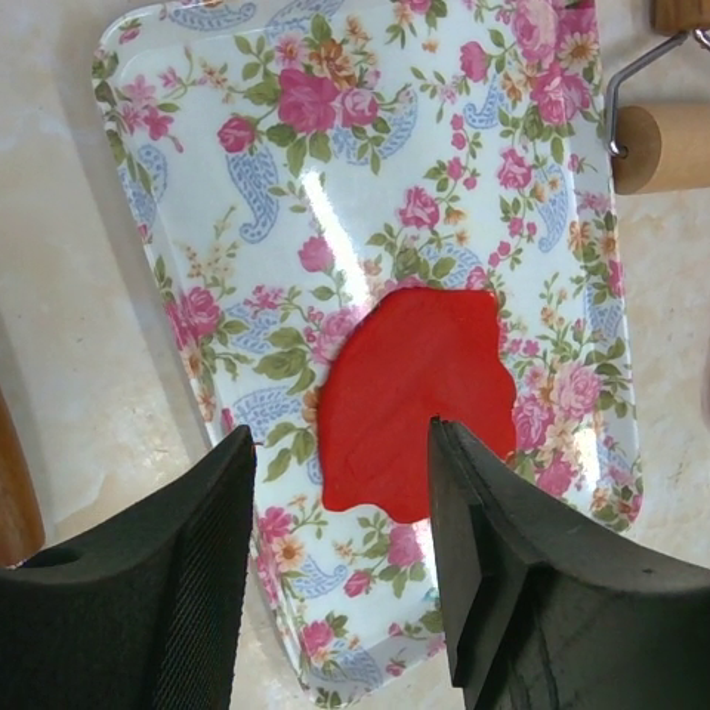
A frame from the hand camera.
If the gripper had to move its fingertip point to the red dough, what x, y, z displacement in cm along the camera axes (x right, y down, z forward) would that be?
(2.9, -1.3, 13.5)
